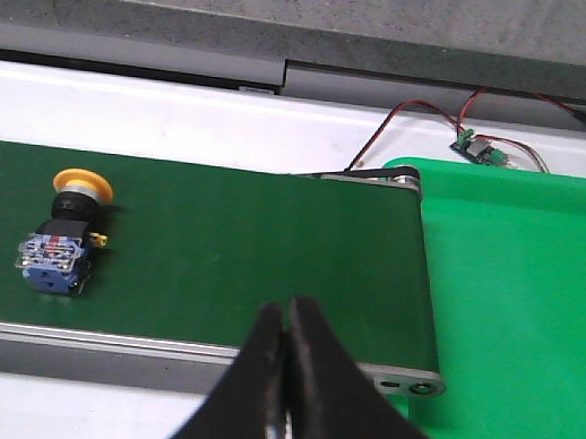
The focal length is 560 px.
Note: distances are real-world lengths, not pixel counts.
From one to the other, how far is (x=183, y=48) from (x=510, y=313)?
0.394 m

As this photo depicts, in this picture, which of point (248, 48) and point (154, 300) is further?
point (248, 48)

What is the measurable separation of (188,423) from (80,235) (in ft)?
0.945

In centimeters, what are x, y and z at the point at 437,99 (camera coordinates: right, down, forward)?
(15.2, -12.7, 58.6)

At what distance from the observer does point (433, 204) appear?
20.28 inches

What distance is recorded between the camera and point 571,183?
0.508 meters

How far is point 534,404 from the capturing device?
0.399 m

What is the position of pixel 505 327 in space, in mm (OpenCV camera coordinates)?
(162, 82, 437)

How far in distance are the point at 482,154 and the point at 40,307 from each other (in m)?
0.420

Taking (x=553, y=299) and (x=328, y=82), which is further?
(x=328, y=82)

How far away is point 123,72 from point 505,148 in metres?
0.410

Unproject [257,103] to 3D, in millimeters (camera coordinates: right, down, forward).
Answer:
(-37, -122, 578)

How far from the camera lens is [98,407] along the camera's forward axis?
368mm

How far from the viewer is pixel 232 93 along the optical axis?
1.917ft

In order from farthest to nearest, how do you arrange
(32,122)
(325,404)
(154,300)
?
(32,122) > (154,300) > (325,404)

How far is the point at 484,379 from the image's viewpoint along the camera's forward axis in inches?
16.05

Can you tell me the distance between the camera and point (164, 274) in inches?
14.12

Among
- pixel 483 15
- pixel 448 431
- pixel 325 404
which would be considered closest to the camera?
pixel 325 404

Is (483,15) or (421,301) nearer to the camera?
(421,301)

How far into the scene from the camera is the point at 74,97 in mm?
551

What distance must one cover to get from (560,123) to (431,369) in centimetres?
39.0

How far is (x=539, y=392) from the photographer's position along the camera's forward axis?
0.406 m

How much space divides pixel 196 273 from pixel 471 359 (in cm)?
21.1
